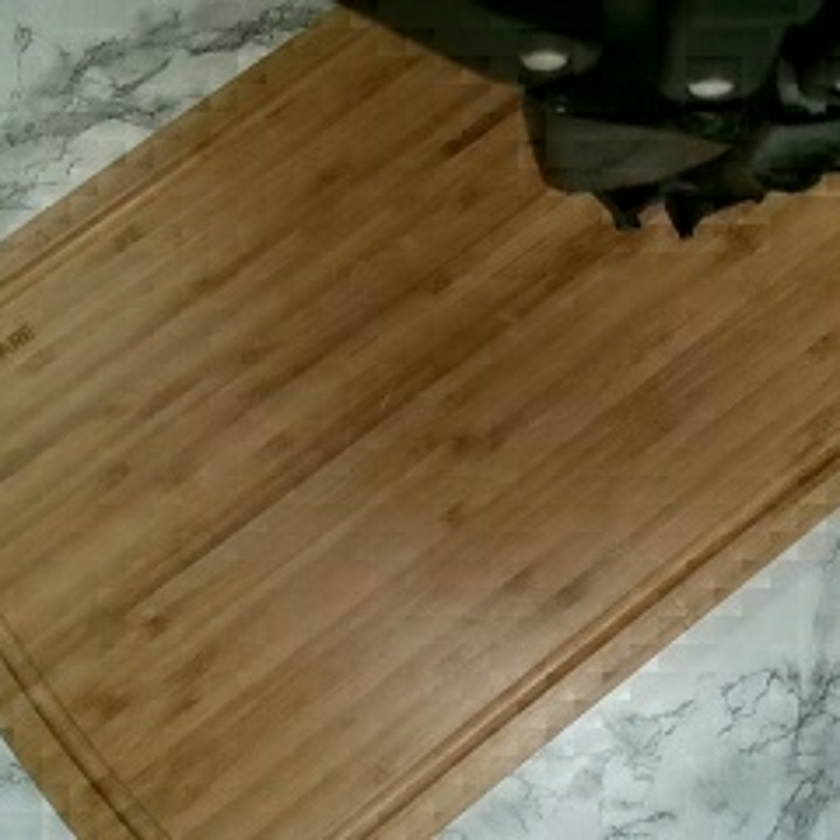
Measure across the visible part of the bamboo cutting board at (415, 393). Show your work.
True size ≈ 29.2 cm
Opposite edges: (204, 102), (622, 677)
Apparent size = √((622 − 204)² + (677 − 102)²) = 711 px
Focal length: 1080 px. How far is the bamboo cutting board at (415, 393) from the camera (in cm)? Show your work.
Depth = focal length × true size / apparent size = 1080 × 29.2 / 711 = 44.4 cm
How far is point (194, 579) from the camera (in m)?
0.418
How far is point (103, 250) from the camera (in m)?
0.449
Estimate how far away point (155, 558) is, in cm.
42.1
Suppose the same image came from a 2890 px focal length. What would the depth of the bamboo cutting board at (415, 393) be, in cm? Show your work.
Depth = focal length × true size / apparent size = 2890 × 29.2 / 711 = 118.7 cm
